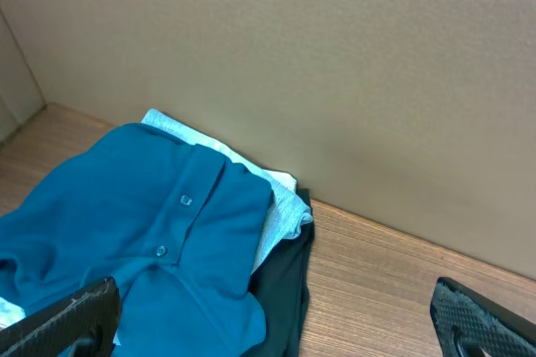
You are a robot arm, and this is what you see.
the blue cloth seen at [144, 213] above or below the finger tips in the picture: above
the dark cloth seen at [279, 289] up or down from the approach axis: down
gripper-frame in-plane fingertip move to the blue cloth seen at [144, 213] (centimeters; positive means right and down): (-13, 9)
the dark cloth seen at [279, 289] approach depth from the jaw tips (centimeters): 20
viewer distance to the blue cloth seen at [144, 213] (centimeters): 31
